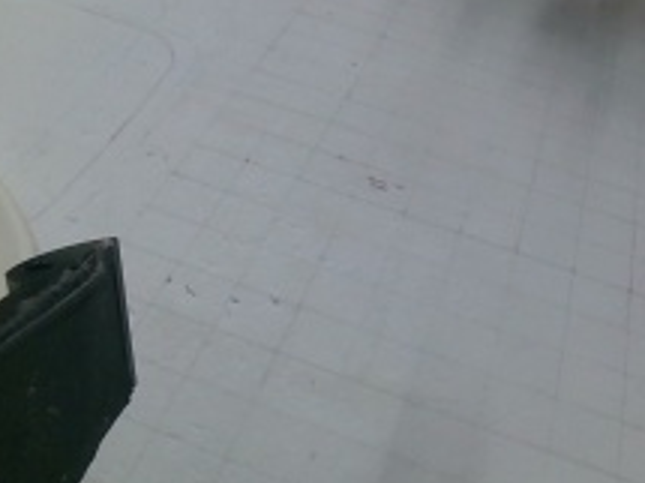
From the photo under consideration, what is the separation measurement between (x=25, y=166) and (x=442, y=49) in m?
0.22

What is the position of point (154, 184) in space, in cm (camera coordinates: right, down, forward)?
(-6.8, -2.3, 27.0)

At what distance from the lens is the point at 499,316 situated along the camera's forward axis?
0.789 feet

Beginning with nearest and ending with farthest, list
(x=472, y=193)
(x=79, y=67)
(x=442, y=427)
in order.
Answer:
(x=442, y=427) < (x=472, y=193) < (x=79, y=67)

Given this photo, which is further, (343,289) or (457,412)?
(343,289)

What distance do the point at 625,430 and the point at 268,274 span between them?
0.448 feet

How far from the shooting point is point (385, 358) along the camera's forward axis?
224 mm

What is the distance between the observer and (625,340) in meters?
0.24

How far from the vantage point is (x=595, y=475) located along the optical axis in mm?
202

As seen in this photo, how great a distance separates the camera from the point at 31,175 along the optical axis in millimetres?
266

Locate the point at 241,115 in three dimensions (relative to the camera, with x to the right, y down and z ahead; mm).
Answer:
(-37, -59, 306)

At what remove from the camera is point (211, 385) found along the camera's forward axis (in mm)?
212

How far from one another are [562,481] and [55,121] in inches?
9.71

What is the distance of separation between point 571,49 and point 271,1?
0.18 m

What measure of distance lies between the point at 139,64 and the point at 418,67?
0.473ft

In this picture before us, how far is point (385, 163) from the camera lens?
293mm

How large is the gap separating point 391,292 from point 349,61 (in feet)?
0.51

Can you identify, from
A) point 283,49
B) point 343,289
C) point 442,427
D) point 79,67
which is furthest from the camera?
point 283,49

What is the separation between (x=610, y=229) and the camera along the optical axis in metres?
0.28

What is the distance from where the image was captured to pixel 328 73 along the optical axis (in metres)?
0.34

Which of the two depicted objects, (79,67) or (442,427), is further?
(79,67)

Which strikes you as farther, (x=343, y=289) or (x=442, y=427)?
(x=343, y=289)

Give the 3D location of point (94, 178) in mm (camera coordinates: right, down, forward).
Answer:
(-91, -26, 269)
